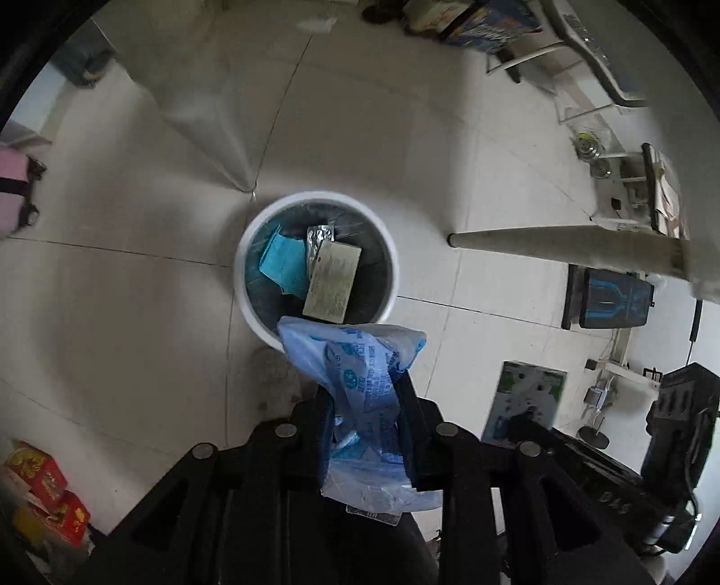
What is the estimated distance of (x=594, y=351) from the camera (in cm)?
109.4

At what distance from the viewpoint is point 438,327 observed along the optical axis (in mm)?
701

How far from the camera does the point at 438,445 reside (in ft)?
0.236

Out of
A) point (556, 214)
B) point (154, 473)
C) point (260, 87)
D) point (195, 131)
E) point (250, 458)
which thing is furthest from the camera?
point (556, 214)

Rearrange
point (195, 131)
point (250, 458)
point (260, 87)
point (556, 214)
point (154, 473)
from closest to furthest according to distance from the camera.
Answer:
1. point (250, 458)
2. point (195, 131)
3. point (260, 87)
4. point (154, 473)
5. point (556, 214)

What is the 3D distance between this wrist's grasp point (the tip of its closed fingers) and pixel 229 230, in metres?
0.510

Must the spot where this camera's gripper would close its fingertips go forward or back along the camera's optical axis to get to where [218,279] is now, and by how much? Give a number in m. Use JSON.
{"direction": "forward", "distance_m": 0.401}

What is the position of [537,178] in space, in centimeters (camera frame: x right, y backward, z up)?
(60.5, -73.0, 43.0)

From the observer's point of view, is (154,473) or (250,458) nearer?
(250,458)

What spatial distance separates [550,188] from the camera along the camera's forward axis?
0.760 metres

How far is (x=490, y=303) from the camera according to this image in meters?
0.745

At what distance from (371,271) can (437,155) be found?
0.409 metres

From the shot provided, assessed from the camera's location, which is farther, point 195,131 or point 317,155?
point 317,155

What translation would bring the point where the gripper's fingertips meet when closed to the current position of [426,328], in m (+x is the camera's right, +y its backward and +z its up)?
(0.170, -0.559, -0.027)

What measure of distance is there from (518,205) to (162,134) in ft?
3.242

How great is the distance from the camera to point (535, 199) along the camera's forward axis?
2.428 ft

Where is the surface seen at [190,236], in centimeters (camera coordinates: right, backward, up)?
(-35.8, -49.3, 14.4)

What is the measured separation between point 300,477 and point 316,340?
52mm

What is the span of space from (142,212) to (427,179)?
2.206 ft

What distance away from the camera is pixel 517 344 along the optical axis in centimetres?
82.3

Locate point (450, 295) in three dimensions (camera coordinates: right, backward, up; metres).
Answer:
(0.235, -0.694, 0.022)

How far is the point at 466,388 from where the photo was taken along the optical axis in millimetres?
783

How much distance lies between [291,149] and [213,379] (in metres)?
0.544

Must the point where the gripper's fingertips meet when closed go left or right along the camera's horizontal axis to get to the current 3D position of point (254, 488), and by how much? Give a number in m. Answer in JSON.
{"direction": "left", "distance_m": 0.025}

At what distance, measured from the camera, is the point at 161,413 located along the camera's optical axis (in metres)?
0.538
